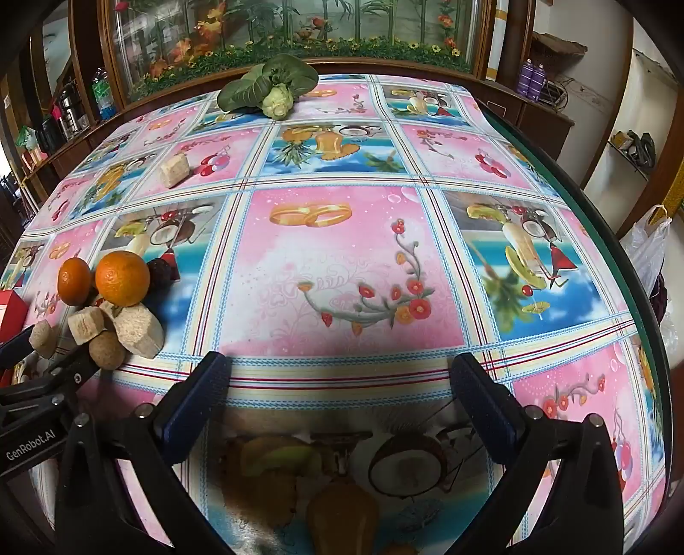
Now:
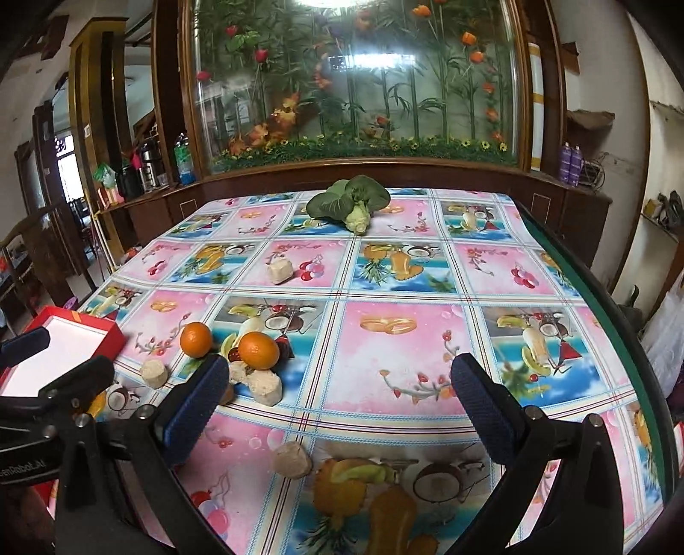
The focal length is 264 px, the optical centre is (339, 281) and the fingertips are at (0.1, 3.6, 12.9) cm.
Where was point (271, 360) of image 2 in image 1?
[139, 288]
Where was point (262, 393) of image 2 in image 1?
[131, 342]
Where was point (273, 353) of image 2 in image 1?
[141, 278]
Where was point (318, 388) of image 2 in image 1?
[209, 322]
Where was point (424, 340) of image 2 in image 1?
[364, 232]
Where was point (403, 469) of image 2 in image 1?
[350, 449]
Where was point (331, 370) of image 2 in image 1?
[226, 290]
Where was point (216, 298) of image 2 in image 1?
[105, 223]
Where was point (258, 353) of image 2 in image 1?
[114, 282]
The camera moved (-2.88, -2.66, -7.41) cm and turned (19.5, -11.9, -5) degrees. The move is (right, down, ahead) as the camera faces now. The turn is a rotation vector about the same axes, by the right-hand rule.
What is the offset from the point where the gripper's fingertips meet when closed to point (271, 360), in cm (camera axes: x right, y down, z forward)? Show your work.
Same point in image 1: (139, 288)
Lens distortion: too large to triangulate
Depth by eye ~ 18.9 cm
Right of the camera ~ -5.1 cm
Down from the camera ~ 6.0 cm
Offset = (right, down, depth) - fingertips = (-5.1, 6.0, 18.9) - (0.1, 3.6, 12.9) = (-5.2, 2.4, 6.0) cm
If I closed now, would that point be between the fingertips? no
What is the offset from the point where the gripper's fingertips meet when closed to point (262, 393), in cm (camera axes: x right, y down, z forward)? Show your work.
Same point in image 1: (131, 342)
Lens distortion: too large to triangulate
Depth by eye ~ 17.7 cm
Right of the camera ~ -5.7 cm
Down from the camera ~ 8.3 cm
Offset = (right, down, depth) - fingertips = (-5.7, 8.3, 17.7) - (0.1, 3.6, 12.9) = (-5.8, 4.7, 4.8) cm
If I closed now, would that point be between the fingertips? no
